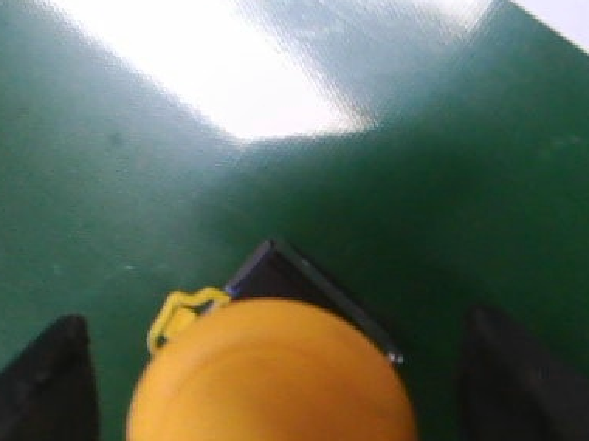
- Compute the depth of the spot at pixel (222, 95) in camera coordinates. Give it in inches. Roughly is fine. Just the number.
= 7
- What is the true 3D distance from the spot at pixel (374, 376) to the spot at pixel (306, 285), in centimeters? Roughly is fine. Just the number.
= 6
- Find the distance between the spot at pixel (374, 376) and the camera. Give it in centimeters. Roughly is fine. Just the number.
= 10
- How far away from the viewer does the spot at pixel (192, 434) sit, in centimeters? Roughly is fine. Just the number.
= 9
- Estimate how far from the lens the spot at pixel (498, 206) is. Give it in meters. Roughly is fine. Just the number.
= 0.17
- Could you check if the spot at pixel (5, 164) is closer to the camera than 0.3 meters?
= yes
